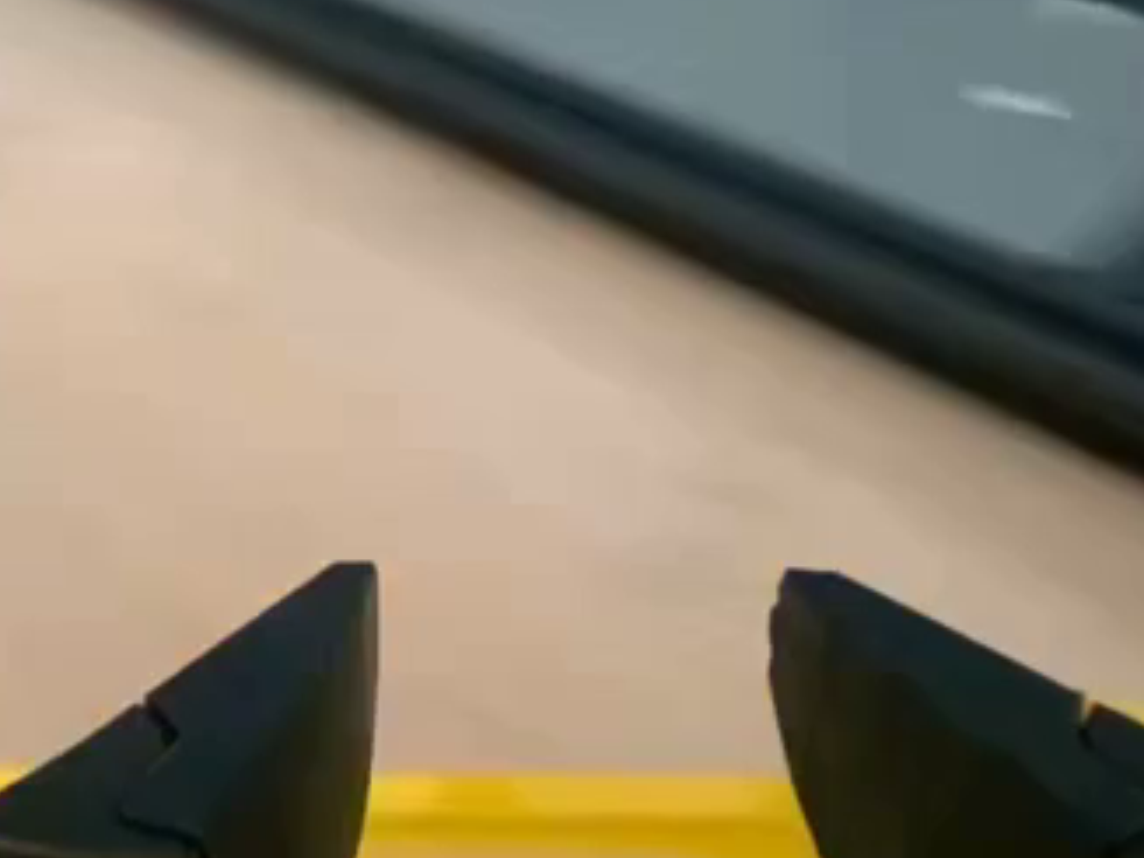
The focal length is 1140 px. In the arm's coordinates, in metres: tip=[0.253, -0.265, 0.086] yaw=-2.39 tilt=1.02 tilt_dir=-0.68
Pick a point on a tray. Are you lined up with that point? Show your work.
Tray: at (491, 824)
Going straight down, the gripper lands at: (643, 849)
Error right in the picture ≈ -0.014 m
Error up in the picture ≈ -0.009 m (measured in the arm's xy plane; from this camera angle, the point appears above the landing spot)
Picture right, in the arm's axes = (cos(yaw), sin(yaw)) = (cos(-2.39), sin(-2.39)) = (-0.731, -0.683)
Picture up, in the arm's axes = (-sin(yaw), cos(yaw)) = (0.683, -0.731)
Move = error right · picture right + error up · picture up = -0.014 · (-0.731, -0.683) + (-0.009) · (0.683, -0.731) = (0.004, 0.016) m
Target = tip + move = (0.253, -0.265) + (0.004, 0.016) = (0.257, -0.249) m
Distance to move = √(0.004² + 0.016²) = 0.016 m
Lined up (within 0.02 m)? 0.016 < 0.02, so yes
